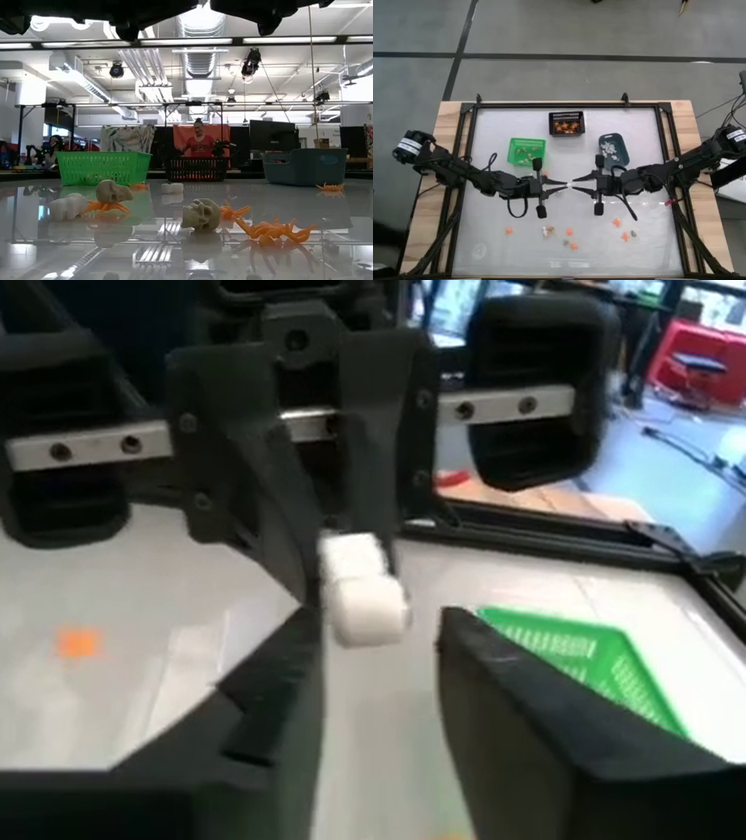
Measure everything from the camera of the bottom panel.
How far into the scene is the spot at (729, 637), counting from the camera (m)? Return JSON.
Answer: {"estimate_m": 0.605}
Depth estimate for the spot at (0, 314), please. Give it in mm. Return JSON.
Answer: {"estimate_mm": 496}
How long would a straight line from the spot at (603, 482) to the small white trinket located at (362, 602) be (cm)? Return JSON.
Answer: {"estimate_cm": 334.2}
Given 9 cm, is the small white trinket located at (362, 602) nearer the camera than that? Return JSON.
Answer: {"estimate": false}
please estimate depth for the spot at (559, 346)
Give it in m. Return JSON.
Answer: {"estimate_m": 0.188}
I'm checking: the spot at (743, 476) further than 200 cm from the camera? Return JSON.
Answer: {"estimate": true}
